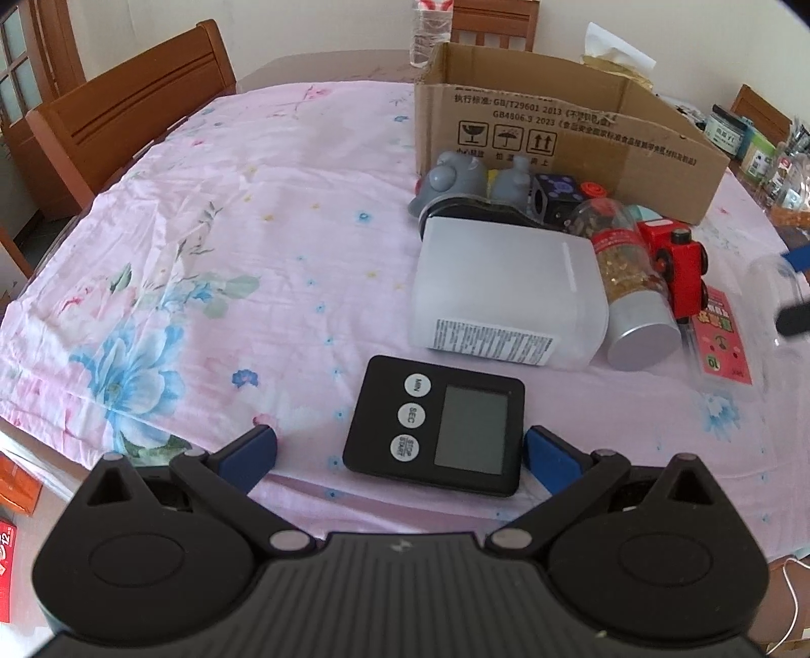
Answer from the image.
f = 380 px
Is the breadth of the black digital timer located at column 426, row 423 smaller than 10 centimeters? True or false? -> True
Tell which is farther away: the grey toy located at column 456, row 174 or the white plastic container located at column 496, row 291. -> The grey toy
How far does the camera sit from the pink floral cloth located at column 229, row 291? Answer in cm. No need to be exact. -> Approx. 20 centimeters
